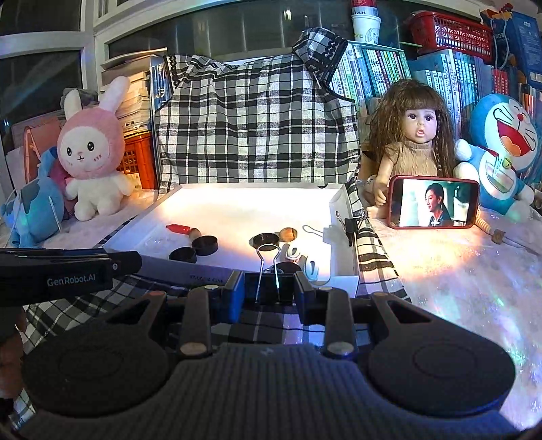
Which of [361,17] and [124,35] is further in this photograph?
[124,35]

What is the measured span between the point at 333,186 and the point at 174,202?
0.277 meters

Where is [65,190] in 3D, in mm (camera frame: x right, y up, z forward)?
(-450, 58, 426)

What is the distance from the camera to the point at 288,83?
412 mm

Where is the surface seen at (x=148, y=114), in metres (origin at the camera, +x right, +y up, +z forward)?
(-0.271, 0.228, 0.492)

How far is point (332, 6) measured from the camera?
0.540 meters

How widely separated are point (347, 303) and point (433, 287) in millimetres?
212

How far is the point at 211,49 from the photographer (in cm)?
67.8

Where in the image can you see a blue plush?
[501, 149]

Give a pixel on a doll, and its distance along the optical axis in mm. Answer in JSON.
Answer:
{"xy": [415, 142], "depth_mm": 352}

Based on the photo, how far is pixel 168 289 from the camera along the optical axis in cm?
24.9

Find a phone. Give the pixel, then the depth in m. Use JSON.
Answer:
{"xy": [433, 202], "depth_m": 0.318}

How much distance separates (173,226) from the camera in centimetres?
36.4

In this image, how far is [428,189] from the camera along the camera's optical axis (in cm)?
31.5

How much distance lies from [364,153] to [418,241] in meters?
0.227

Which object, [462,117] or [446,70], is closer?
[446,70]

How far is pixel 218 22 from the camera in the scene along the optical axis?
623mm

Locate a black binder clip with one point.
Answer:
(269,288)

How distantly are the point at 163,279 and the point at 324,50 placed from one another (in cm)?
41.6

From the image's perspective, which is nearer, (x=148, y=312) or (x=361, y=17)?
(x=148, y=312)

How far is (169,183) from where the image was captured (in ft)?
1.576
